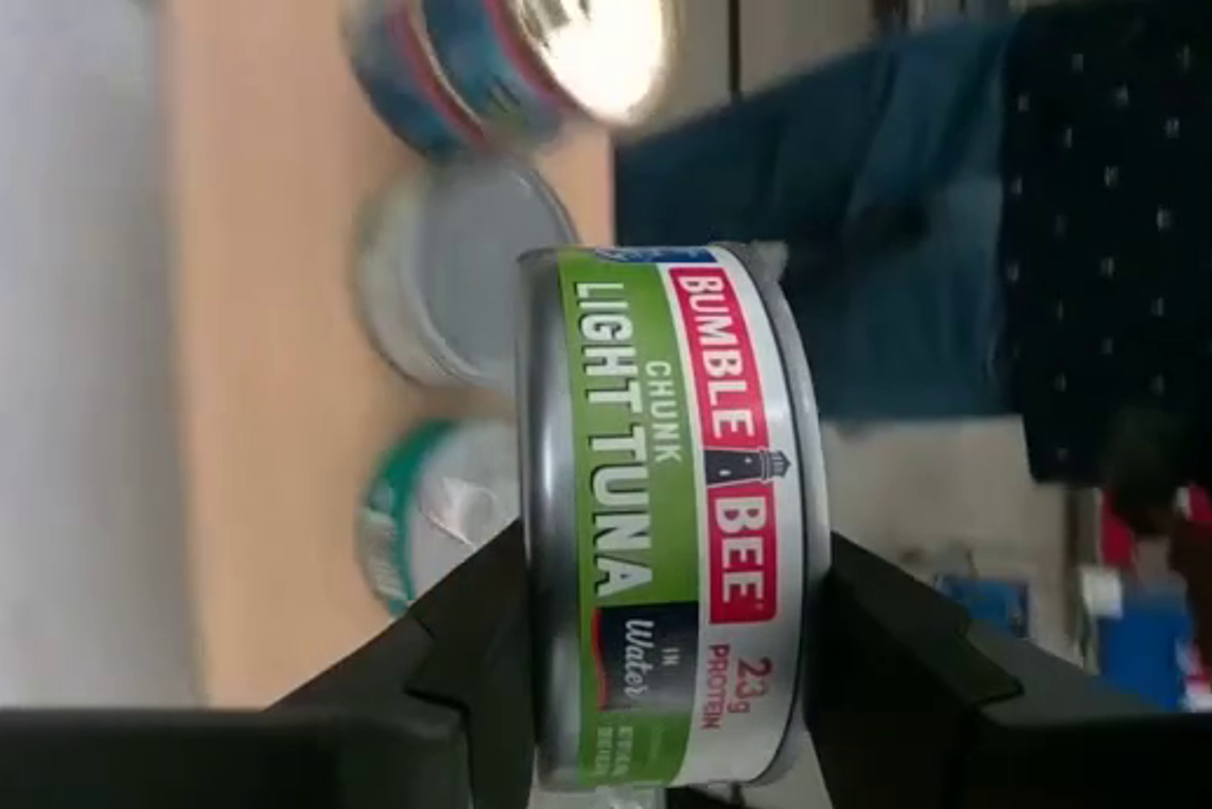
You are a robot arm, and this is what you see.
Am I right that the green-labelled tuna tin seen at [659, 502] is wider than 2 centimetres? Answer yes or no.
Yes
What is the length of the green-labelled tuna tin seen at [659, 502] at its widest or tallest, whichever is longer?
0.069 metres
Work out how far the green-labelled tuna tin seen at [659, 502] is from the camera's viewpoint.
0.083 metres
